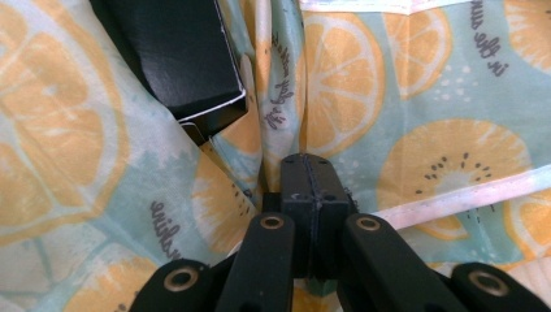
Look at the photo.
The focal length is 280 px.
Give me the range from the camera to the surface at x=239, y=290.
About 50 millimeters.
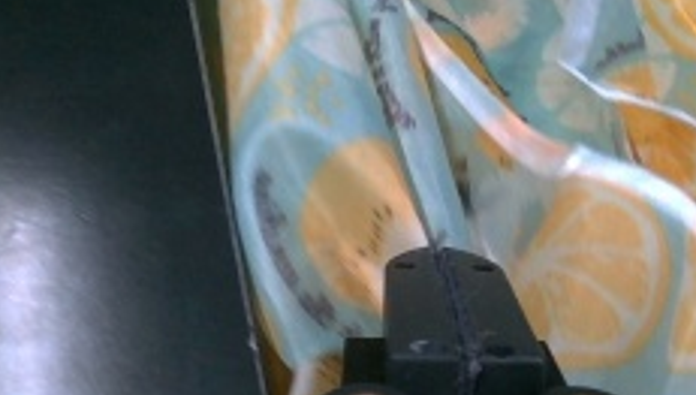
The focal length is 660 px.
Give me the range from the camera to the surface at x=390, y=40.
About 133 millimeters.
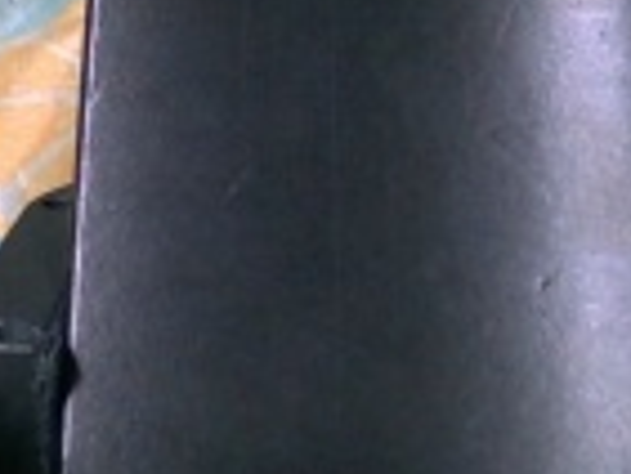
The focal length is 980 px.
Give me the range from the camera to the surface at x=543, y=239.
About 80 millimeters.
